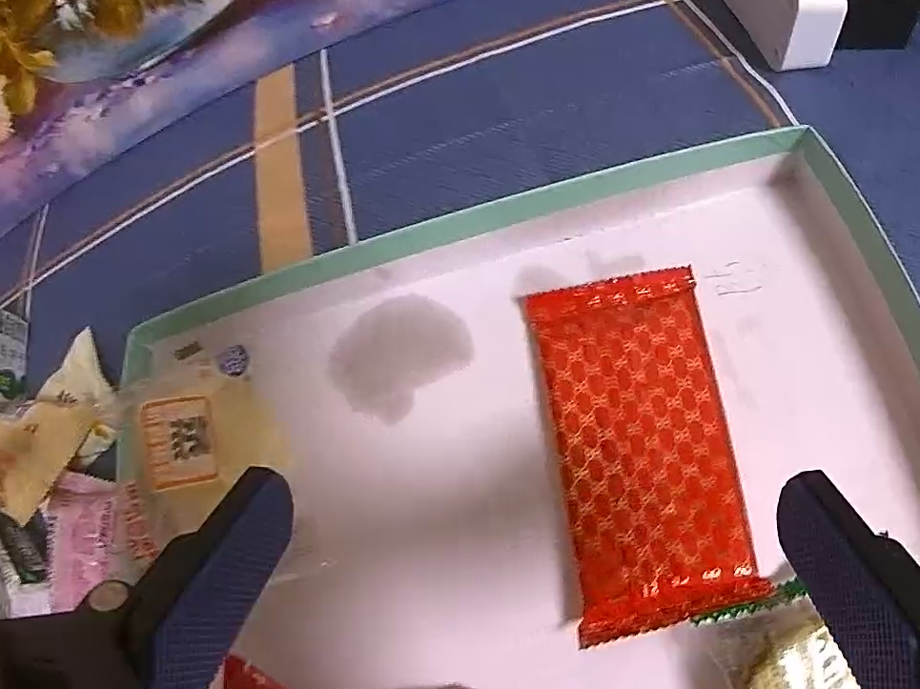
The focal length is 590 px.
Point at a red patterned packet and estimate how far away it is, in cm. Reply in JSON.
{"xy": [644, 447], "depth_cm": 17.4}
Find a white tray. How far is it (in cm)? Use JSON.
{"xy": [389, 353], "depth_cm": 21.4}
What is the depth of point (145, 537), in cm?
14.1
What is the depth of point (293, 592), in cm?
17.7
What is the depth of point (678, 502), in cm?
16.3
